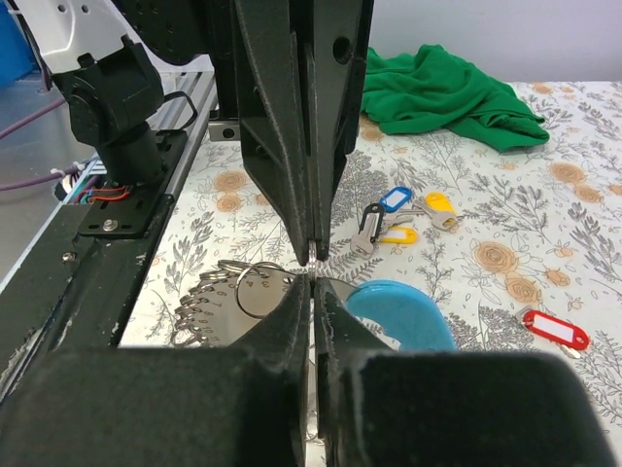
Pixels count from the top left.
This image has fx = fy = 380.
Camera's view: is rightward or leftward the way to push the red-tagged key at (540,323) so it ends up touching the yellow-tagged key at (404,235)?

leftward

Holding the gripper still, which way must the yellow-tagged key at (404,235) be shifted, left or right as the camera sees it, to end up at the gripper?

left

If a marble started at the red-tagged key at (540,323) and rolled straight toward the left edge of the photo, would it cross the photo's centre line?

yes

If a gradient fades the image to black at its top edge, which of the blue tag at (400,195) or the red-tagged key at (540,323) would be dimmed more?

the blue tag

